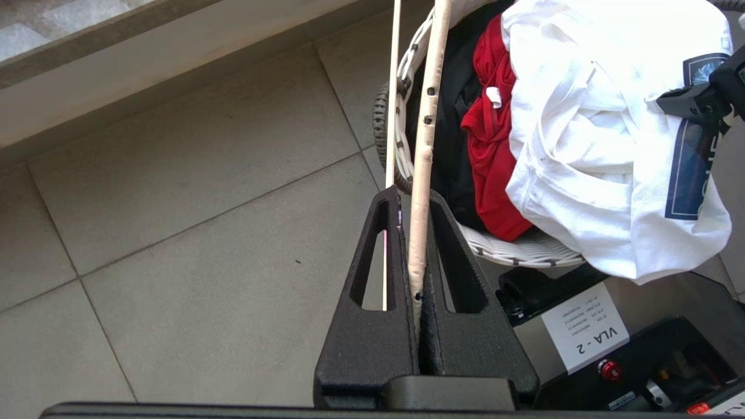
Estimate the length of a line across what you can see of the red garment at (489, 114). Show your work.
True span ≈ 24.7 cm
Edge pixels: (481, 36), (503, 240)
Span in pixels = √((503 - 481)² + (240 - 36)²) = 205 px
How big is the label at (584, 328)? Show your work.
True span ≈ 9.7 cm
Edge pixels: (555, 344), (617, 312)
Span in pixels = √((617 - 555)² + (344 - 312)²) = 70 px
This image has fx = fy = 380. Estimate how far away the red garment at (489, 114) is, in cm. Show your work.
Distance = focal length · true span / span in pixels = 380 · 24.7 / 205 = 45.8 cm
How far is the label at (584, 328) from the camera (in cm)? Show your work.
Distance = focal length · true span / span in pixels = 380 · 9.7 / 70 = 52.7 cm
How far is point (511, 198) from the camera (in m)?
0.407
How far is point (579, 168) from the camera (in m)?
0.364
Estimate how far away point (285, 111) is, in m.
0.735
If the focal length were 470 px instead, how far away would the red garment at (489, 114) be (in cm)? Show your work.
Distance = focal length · true span / span in pixels = 470 · 24.7 / 205 = 56.6 cm
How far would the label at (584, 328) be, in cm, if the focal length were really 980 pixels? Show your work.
Distance = focal length · true span / span in pixels = 980 · 9.7 / 70 = 135.8 cm
